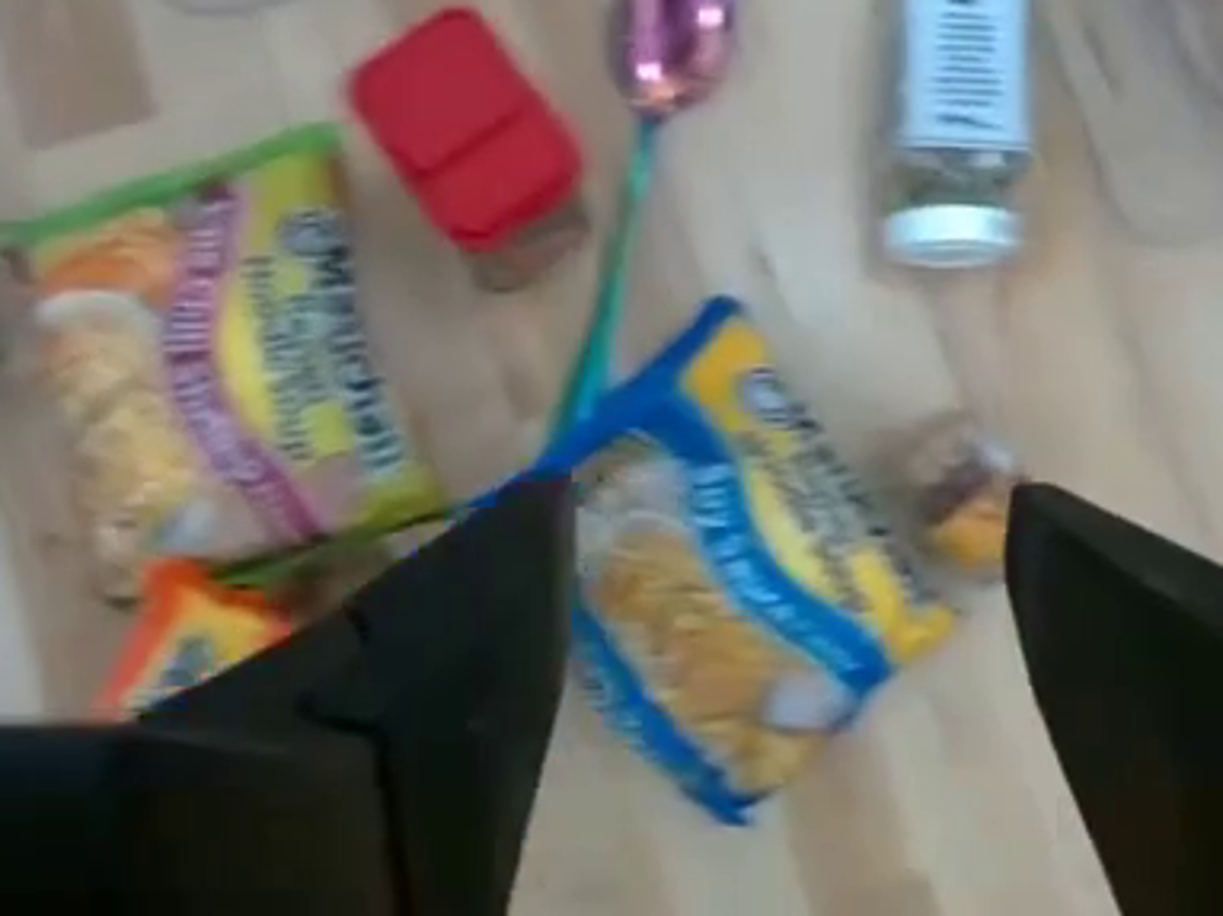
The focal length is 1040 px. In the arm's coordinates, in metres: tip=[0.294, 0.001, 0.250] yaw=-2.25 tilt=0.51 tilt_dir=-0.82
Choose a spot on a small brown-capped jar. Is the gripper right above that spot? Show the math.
Small brown-capped jar: pixel (962, 499)
Going straight down, the gripper lands at: (685, 506)
Offset right in the image: about 0.092 m
Offset up in the image: about 0.002 m
Image right, in the arm's axes = (cos(yaw), sin(yaw)) = (cos(-2.25), sin(-2.25)) = (-0.628, -0.778)
Image up, in the arm's axes = (-sin(yaw), cos(yaw)) = (0.778, -0.628)
Move = offset right * image right + offset up * image up = 0.092 * (-0.628, -0.778) + 0.002 * (0.778, -0.628) = (-0.056, -0.073) m
New position = tip + move = (0.294, 0.001) + (-0.056, -0.073) = (0.238, -0.072) m
Length of the move = sqrt((-0.056)^2 + (-0.073)^2) = 0.092 m
Lined up (within 0.02 m)? 0.092 >= 0.02, so no
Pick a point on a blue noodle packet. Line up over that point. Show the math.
Blue noodle packet: pixel (732, 579)
Going straight down, the gripper lands at: (685, 506)
Offset right in the image: about 0.015 m
Offset up in the image: about -0.022 m
Image right, in the arm's axes = (cos(yaw), sin(yaw)) = (cos(-2.25), sin(-2.25)) = (-0.628, -0.778)
Image up, in the arm's axes = (-sin(yaw), cos(yaw)) = (0.778, -0.628)
Move = offset right * image right + offset up * image up = 0.015 * (-0.628, -0.778) + (-0.022) * (0.778, -0.628) = (-0.027, 0.002) m
New position = tip + move = (0.294, 0.001) + (-0.027, 0.002) = (0.267, 0.003) m
Length of the move = sqrt((-0.027)^2 + 0.002^2) = 0.027 m
Lined up before the move (within 0.02 m)? 0.027 >= 0.02, so no
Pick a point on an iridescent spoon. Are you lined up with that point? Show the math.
Iridescent spoon: pixel (643, 100)
Going straight down, the gripper lands at: (685, 506)
Offset right in the image: about -0.014 m
Offset up in the image: about 0.146 m
Image right, in the arm's axes = (cos(yaw), sin(yaw)) = (cos(-2.25), sin(-2.25)) = (-0.628, -0.778)
Image up, in the arm's axes = (-sin(yaw), cos(yaw)) = (0.778, -0.628)
Move = offset right * image right + offset up * image up = -0.014 * (-0.628, -0.778) + 0.146 * (0.778, -0.628) = (0.122, -0.081) m
New position = tip + move = (0.294, 0.001) + (0.122, -0.081) = (0.416, -0.080) m
Length of the move = sqrt(0.122^2 + (-0.081)^2) = 0.146 m
Lined up (within 0.02 m)? 0.146 >= 0.02, so no
